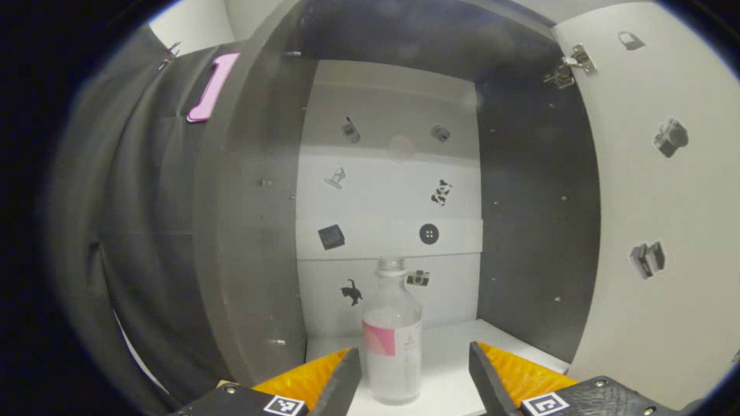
**Question:** In terms of depth, which comes first from the camera: the white bottom shelf at pixel [447, 398] or pixel [312, 90]?
**Answer:** the white bottom shelf at pixel [447, 398]

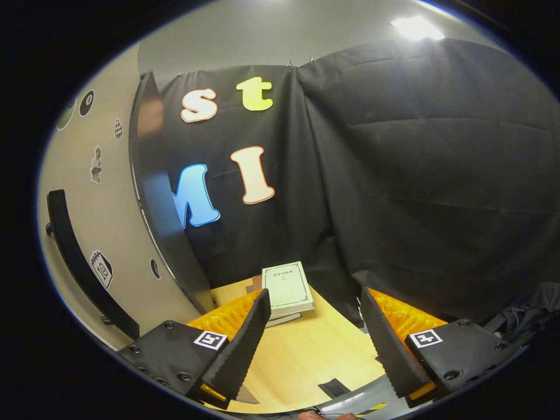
**Question:** In terms of depth, which comes first from the camera: pixel [409, 211] or pixel [369, 198]?
**Answer:** pixel [409, 211]

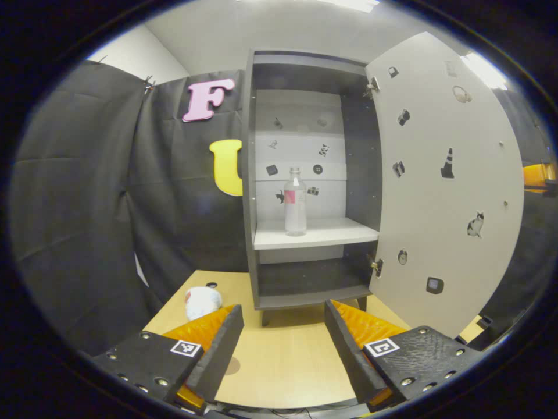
**Question:** In terms of depth, which comes first from the camera: the grey cabinet at pixel [248, 174] or the bottle at pixel [294, 202]?
**Answer:** the grey cabinet

